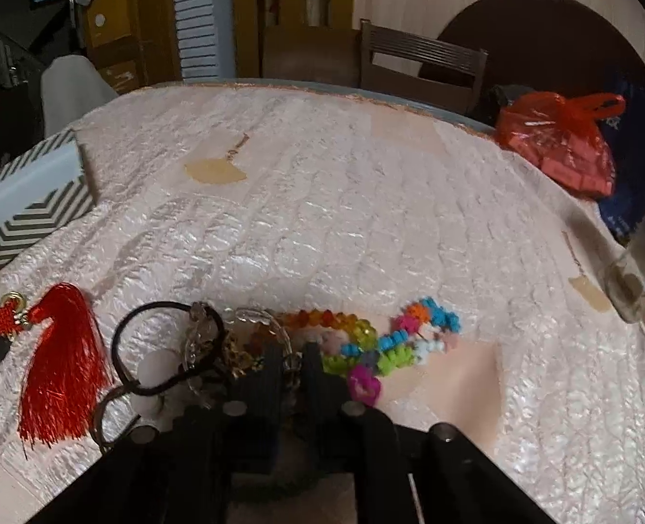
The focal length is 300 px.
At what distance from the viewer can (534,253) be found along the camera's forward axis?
0.223 meters

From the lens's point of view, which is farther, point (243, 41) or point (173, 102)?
point (243, 41)

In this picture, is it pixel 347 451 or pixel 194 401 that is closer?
pixel 347 451

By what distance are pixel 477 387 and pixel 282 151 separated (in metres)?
0.272

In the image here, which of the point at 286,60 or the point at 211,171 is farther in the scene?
the point at 286,60

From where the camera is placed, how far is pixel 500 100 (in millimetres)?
564

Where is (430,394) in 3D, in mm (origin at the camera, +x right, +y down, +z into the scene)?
(56, 65, 132)

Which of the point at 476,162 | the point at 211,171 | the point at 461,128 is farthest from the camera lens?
the point at 461,128

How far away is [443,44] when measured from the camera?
657mm

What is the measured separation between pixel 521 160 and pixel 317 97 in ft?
1.125

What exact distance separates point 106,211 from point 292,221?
0.169 meters

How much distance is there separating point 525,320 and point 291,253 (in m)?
0.171

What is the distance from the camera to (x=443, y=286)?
0.184 meters

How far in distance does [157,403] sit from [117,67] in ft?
4.687

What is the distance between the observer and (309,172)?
10.43 inches

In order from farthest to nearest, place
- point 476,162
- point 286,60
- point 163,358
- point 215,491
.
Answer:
point 286,60, point 476,162, point 163,358, point 215,491

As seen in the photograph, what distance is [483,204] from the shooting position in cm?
26.4

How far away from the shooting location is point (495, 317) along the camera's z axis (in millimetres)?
170

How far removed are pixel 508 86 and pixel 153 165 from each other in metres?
0.831

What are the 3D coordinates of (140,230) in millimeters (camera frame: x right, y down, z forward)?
(-137, -26, 196)

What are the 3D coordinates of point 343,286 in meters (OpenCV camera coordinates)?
(0.012, 0.015, 0.177)

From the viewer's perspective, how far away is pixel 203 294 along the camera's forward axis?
16.2 cm

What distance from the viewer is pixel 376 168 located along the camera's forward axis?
283 millimetres
